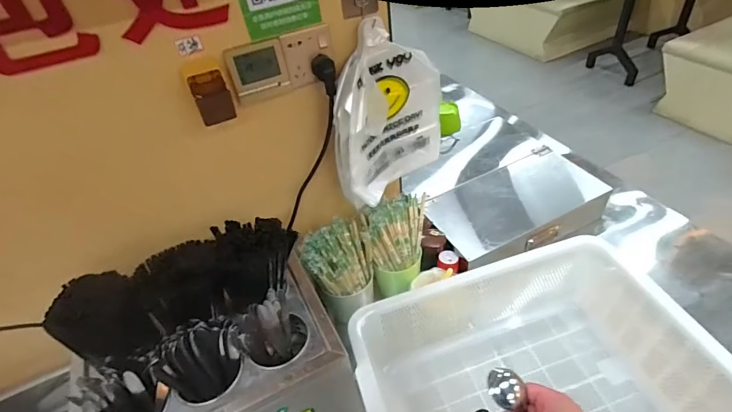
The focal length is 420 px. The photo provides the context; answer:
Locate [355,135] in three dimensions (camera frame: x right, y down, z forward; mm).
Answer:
(-18, -124, 740)

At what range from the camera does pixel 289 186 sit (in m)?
0.844

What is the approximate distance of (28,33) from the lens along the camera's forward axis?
1.796 ft

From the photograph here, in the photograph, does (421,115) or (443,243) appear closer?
(421,115)

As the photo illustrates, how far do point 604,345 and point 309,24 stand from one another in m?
0.821

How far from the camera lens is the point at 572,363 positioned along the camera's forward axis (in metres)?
0.810

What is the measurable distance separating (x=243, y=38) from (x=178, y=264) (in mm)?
370

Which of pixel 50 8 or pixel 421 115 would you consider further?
pixel 421 115

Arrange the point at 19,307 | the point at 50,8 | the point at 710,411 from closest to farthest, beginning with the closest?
the point at 50,8, the point at 710,411, the point at 19,307

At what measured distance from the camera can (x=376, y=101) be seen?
2.509 feet

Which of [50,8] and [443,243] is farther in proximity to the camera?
[443,243]

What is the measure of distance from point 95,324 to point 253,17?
0.533 metres

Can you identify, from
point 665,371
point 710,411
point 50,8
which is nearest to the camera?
point 50,8

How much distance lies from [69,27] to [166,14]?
11.8 cm

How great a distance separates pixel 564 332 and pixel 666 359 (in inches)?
7.53

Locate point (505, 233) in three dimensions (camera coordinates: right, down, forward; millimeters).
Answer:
(349, 70, 1025)

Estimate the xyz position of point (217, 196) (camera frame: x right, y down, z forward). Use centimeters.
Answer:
(-28.8, -1.8, 82.7)

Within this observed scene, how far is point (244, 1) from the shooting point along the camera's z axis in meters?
0.626

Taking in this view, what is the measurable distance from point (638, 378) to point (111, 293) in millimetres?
937

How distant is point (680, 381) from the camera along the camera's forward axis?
69.1cm

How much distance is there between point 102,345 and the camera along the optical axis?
0.674 m

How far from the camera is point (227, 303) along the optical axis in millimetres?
740

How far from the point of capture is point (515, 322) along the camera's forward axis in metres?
0.897
